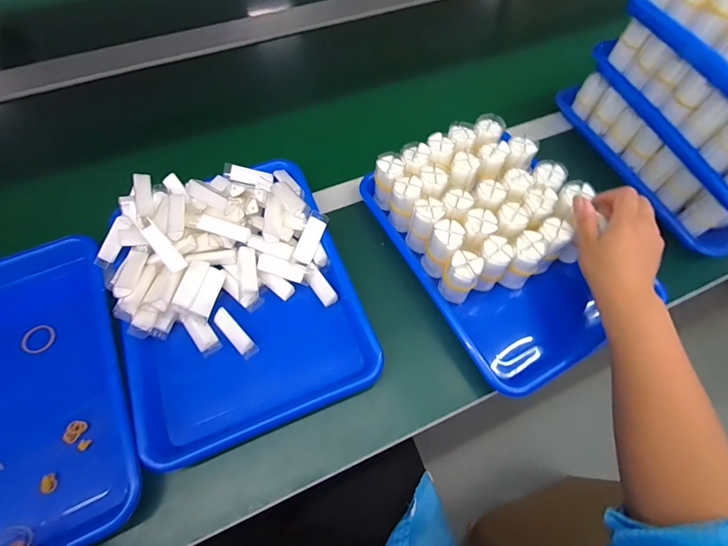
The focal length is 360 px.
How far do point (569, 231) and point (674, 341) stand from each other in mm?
144

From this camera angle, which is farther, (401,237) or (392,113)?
(392,113)

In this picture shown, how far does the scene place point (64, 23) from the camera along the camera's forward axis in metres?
0.942

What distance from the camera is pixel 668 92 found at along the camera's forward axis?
444 millimetres

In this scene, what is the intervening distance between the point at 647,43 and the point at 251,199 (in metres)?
0.531

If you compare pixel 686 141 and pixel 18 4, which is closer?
pixel 686 141

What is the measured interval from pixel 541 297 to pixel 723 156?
0.243 meters

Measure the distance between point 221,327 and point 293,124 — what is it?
43.6 cm

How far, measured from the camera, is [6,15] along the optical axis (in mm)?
835

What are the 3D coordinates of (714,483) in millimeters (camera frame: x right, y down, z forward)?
(244, 147, 251)

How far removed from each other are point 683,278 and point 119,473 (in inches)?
27.78

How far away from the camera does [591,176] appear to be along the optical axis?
62.1 cm

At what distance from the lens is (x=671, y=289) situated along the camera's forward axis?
0.504m

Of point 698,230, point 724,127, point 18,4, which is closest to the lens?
point 724,127

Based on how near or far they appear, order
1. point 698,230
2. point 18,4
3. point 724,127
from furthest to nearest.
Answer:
1. point 18,4
2. point 698,230
3. point 724,127

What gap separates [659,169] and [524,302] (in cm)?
25.1

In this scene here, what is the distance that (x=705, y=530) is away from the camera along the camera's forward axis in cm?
23.2

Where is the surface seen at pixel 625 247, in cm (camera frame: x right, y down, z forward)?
(25.2, -2.5, 34.8)

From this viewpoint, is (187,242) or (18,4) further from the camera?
(18,4)

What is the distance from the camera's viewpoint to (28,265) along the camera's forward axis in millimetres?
427

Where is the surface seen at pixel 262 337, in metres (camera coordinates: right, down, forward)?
(-0.119, 0.077, 0.424)

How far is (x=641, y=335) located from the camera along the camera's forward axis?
0.326 metres

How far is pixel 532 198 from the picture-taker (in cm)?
42.2
